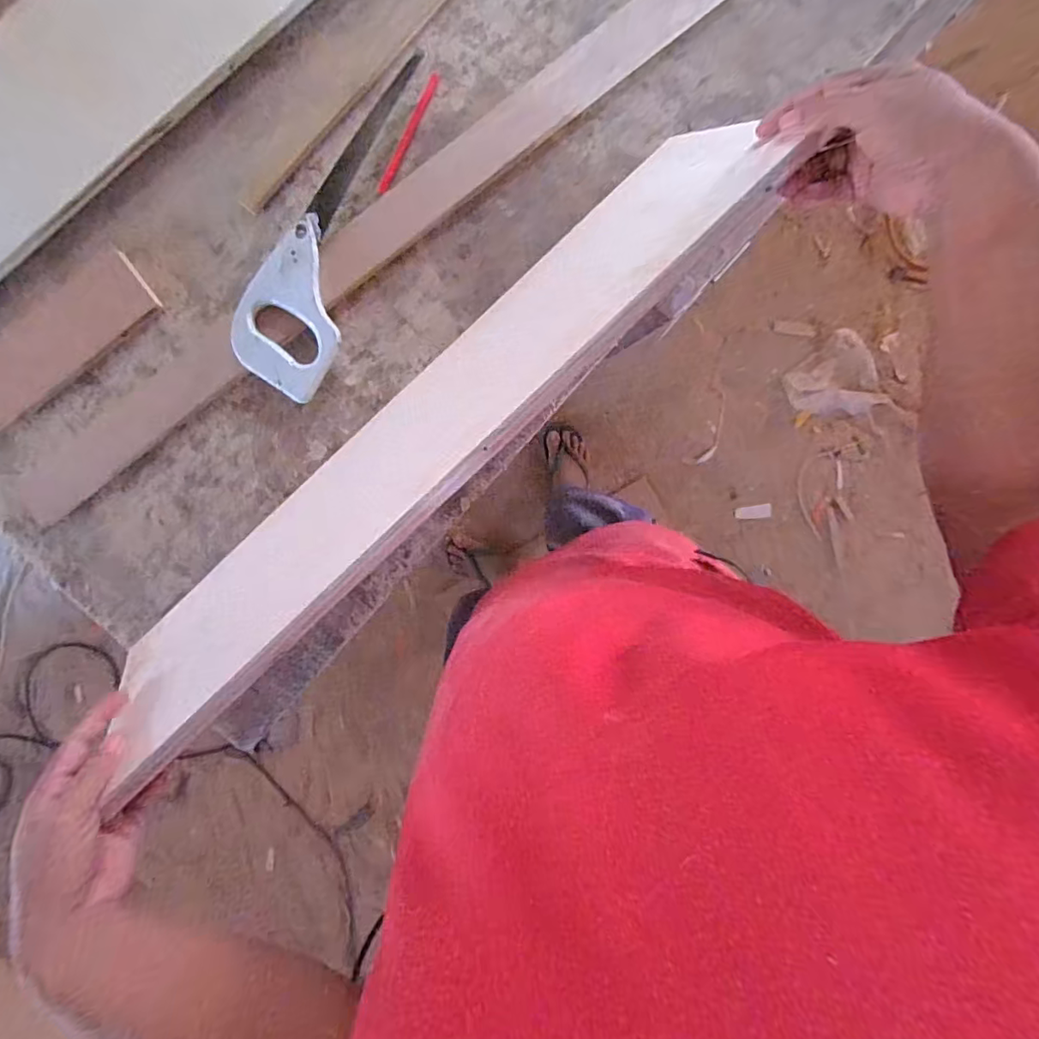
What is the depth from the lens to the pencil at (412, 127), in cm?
55.3
